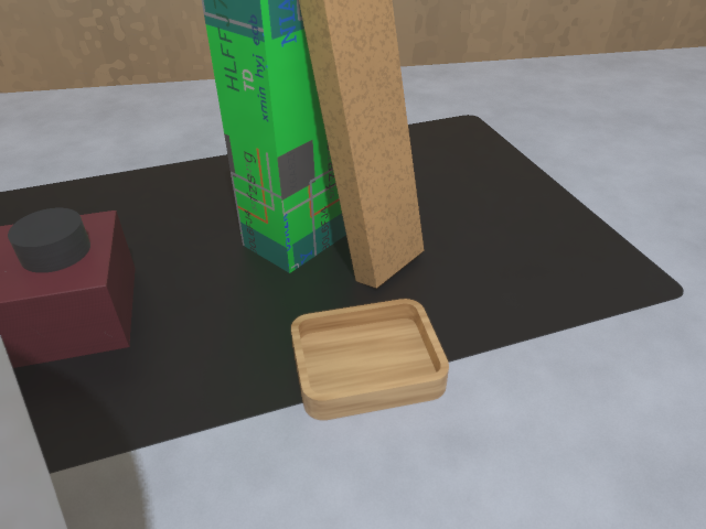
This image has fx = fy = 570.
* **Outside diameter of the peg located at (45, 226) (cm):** 4 cm
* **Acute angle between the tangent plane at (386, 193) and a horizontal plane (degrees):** 78 degrees
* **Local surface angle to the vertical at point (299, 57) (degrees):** 0 degrees
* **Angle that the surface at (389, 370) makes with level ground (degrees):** 0 degrees
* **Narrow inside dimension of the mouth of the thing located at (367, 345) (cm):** 5 cm
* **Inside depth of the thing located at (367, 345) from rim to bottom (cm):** 1 cm
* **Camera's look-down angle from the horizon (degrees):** 39 degrees
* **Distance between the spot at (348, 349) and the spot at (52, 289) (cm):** 16 cm
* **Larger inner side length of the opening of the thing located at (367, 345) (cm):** 7 cm
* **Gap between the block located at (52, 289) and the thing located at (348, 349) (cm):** 9 cm
